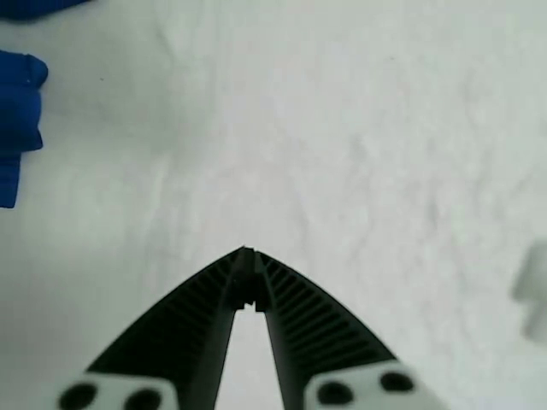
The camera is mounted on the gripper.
What's nearer the camera in this picture, point x=451, y=325 or point x=442, y=39? Point x=442, y=39, I think.
Estimate how far from the lens point x=251, y=192 is. That's 6.4 inches.
How far into the scene is point x=28, y=243, counting from the camera? It's roughly 6.6 inches from the lens.
Tell me if point x=332, y=71 is nearer to the camera than 3 inches. (yes/no) no
What depth does the camera see point x=491, y=103 at? Approximately 5.9 inches.
Please estimate how far point x=442, y=39 lies from point x=451, y=325. I get 5.0 inches.
From this vantage point, how far off is point x=416, y=99? About 5.9 inches.
